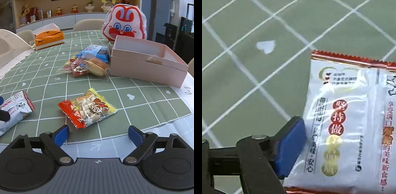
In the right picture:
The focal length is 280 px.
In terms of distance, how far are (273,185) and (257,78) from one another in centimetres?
14.1

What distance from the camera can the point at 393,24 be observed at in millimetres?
214

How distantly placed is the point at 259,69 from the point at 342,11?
0.086m

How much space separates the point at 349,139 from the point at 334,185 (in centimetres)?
2.7

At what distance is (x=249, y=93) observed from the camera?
204 millimetres

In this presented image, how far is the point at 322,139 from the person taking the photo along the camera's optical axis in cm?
15.5

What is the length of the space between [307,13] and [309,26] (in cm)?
1.6

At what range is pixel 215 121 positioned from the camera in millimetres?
198

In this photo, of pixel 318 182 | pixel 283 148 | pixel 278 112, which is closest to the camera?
pixel 283 148

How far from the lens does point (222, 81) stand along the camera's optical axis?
0.696ft

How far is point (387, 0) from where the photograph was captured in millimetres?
226

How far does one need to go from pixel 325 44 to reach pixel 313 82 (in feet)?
0.150

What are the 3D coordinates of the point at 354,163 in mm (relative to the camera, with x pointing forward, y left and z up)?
(146, -28, -36)

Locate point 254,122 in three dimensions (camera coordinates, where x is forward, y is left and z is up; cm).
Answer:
(19.4, 3.1, -1.8)

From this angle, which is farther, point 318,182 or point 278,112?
point 278,112

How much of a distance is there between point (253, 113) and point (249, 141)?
9.4 centimetres

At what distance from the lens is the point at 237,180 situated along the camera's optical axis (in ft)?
0.578

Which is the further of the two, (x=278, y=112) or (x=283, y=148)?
(x=278, y=112)

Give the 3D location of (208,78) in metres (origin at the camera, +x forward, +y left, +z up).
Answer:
(0.215, 0.072, 0.012)

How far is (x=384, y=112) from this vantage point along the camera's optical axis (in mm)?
155

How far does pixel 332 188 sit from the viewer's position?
0.475 ft

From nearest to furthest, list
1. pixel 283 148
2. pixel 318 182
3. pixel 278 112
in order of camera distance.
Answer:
pixel 283 148
pixel 318 182
pixel 278 112
